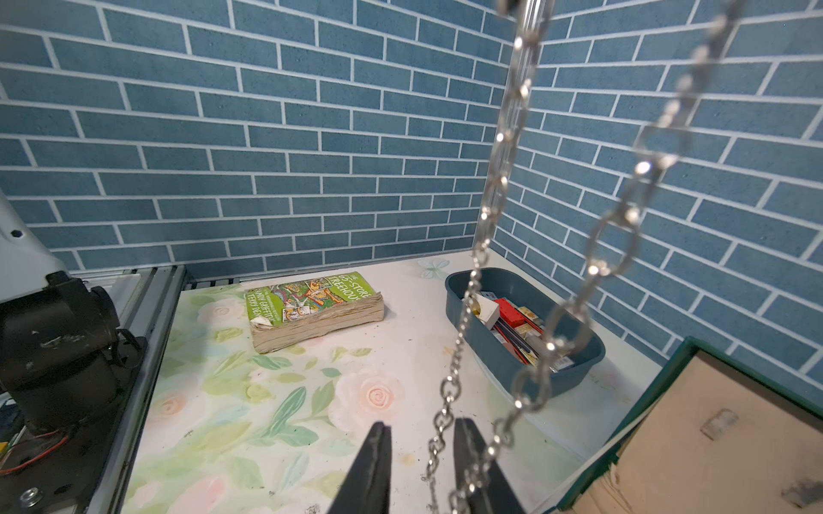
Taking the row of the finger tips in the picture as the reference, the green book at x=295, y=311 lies above it.
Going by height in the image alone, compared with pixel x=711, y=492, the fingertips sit higher.
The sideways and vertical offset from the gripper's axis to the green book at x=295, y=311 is 18.6 cm to the left and 16.7 cm down.
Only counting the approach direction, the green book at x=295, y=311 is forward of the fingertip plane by 30.3 cm.
